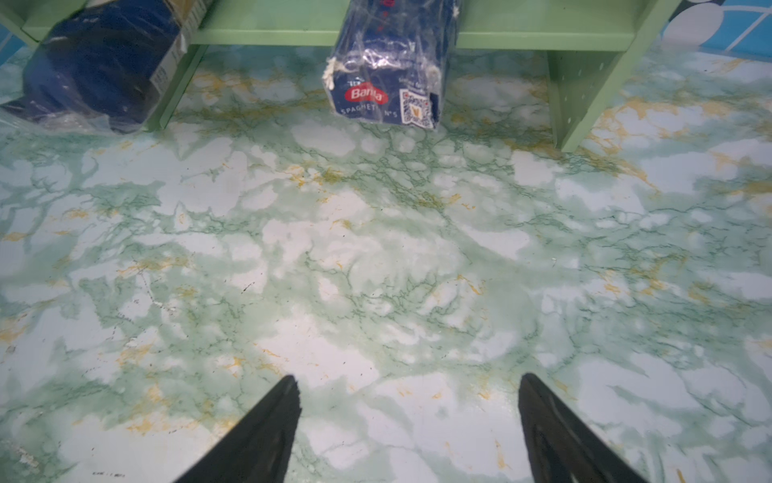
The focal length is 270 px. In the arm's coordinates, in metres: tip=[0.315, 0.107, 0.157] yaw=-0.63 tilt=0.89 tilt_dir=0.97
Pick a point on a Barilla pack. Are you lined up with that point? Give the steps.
Barilla pack: pixel (387, 64)
Going straight down, the gripper lands at: (405, 377)
Error right in the picture ≈ -0.007 m
Error up in the picture ≈ 0.132 m
Picture right, in the arm's axes = (cos(yaw), sin(yaw)) = (cos(-0.63), sin(-0.63)) = (0.808, -0.589)
Picture up, in the arm's axes = (-sin(yaw), cos(yaw)) = (0.589, 0.808)
Move = error right · picture right + error up · picture up = -0.007 · (0.808, -0.589) + 0.132 · (0.589, 0.808) = (0.072, 0.111) m
Goal = tip + move = (0.315, 0.107) + (0.072, 0.111) = (0.387, 0.218) m
Distance to move = √(0.072² + 0.111²) = 0.132 m
Lined up (within 0.02 m)? 0.132 ≥ 0.02, so no
